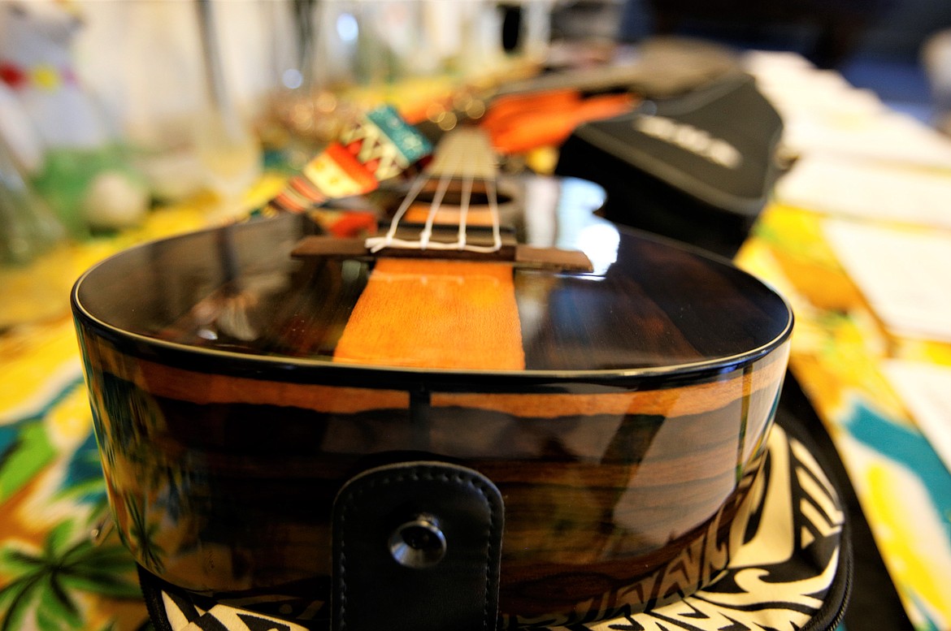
Which is farther from the spot the photo was taken from, the surface at (x=853, y=451) or the black padded bag at (x=684, y=162)? -> the black padded bag at (x=684, y=162)
In terms of distance to the camera, which is greater: the surface at (x=683, y=495) or the surface at (x=833, y=366)? -> the surface at (x=833, y=366)
If you stretched a string from the surface at (x=833, y=366) straight to the black padded bag at (x=684, y=162), how long would it be? Roughly is fine. -> 19 centimetres
What distance separates the surface at (x=701, y=430) from the camera? Roughly is fine. -> 25 centimetres
What's the 3D distance the surface at (x=683, y=495) to the surface at (x=701, y=430)? Roughly is fine. -> 3 centimetres
